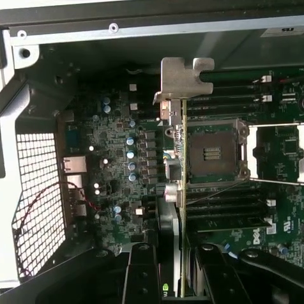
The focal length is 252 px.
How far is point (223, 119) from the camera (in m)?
0.285
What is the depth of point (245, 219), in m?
0.284
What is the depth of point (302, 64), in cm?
27.5
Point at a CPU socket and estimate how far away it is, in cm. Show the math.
Location: (213, 150)
Edge pixels: (217, 120), (219, 185)
Span in pixels = sqrt((219 - 217)^2 + (185 - 120)^2) = 65 px
Actual span: about 7.5 cm
Distance from the camera = focal length * actual span / span in pixels = 252 * 7.5 / 65 = 29.1 cm
